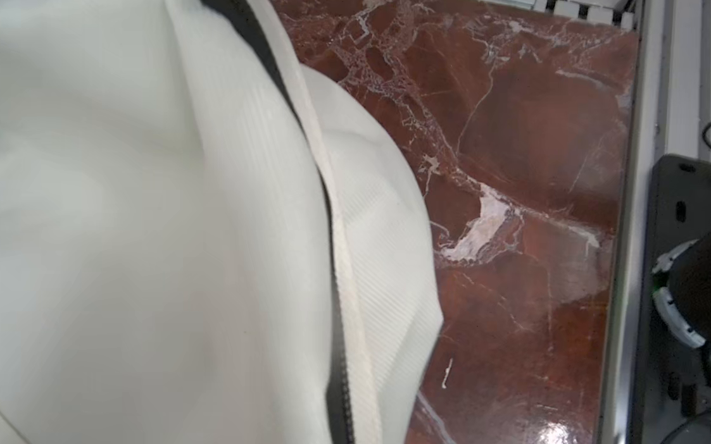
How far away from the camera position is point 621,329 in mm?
263

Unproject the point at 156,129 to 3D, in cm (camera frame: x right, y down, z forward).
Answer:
(-7.3, -3.1, 15.8)

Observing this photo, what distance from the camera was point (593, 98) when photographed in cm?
35.3

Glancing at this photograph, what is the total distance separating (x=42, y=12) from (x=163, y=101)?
0.124 feet

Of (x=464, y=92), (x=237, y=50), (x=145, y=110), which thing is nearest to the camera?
(x=237, y=50)

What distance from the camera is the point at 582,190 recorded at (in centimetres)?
31.2

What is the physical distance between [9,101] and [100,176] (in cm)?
3.9

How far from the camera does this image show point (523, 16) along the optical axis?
40.1 cm

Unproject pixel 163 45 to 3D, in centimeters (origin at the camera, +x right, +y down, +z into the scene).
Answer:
(-5.8, -4.9, 13.0)

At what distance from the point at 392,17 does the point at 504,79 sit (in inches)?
4.56

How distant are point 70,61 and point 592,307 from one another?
0.960 feet

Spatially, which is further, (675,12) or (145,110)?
(675,12)

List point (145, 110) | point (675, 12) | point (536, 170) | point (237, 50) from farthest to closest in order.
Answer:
point (675, 12) > point (536, 170) > point (145, 110) > point (237, 50)

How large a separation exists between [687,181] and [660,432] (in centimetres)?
16.4

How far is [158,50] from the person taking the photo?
0.132 meters

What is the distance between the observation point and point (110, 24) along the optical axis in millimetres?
129

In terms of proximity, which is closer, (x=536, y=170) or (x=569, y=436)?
(x=569, y=436)

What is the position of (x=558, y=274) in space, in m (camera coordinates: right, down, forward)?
(0.133, 0.033, 0.282)

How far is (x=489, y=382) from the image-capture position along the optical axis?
0.249 metres

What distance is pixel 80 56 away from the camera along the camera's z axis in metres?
0.137

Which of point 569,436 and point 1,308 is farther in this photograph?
point 569,436

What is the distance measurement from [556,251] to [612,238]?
40 mm

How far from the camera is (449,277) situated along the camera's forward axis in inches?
11.08
